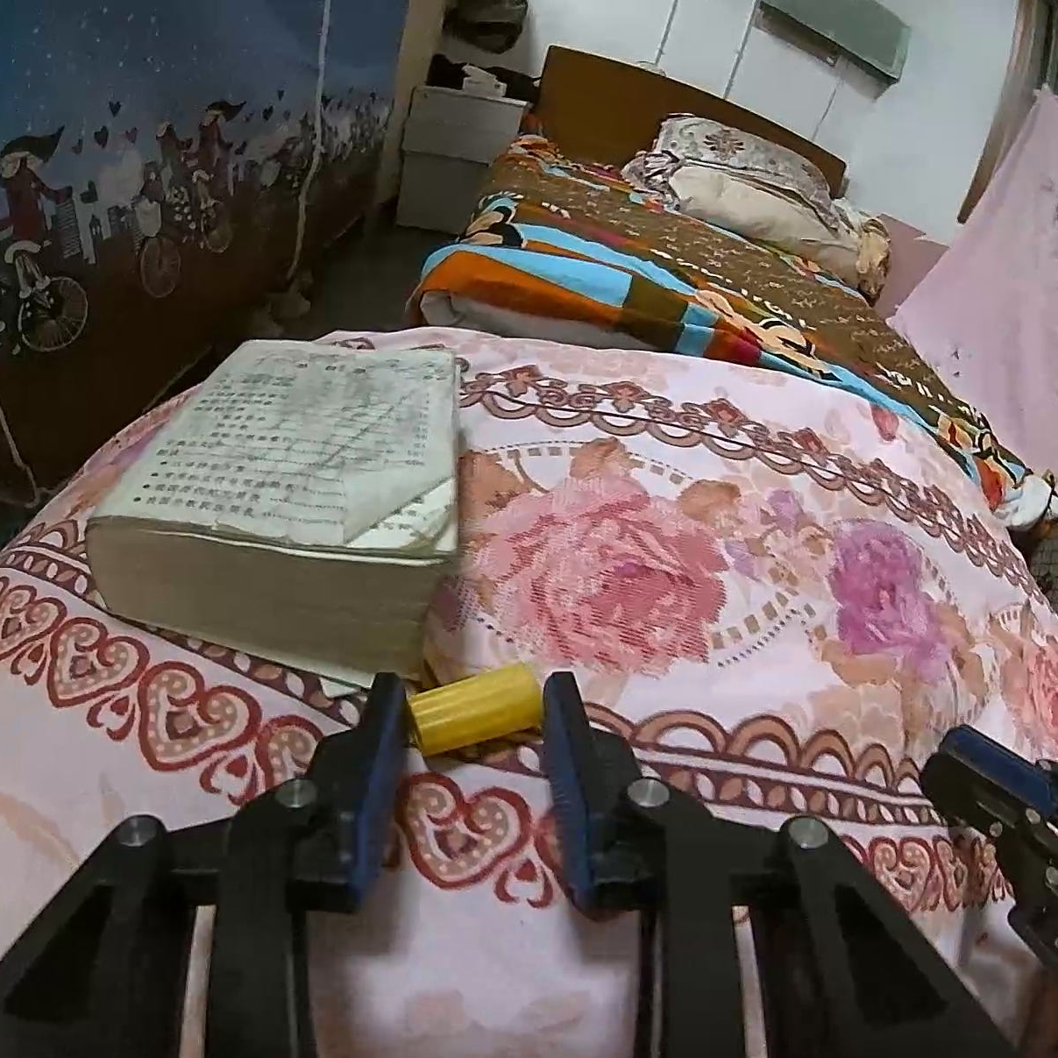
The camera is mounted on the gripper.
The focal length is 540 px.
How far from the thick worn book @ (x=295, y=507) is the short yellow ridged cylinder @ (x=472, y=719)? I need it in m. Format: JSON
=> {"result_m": 0.060}
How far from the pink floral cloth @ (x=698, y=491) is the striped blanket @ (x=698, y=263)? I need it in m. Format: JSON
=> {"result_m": 1.028}
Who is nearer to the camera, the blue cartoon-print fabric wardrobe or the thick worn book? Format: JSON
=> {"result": "thick worn book"}
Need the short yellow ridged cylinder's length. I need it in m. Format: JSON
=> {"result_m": 0.029}
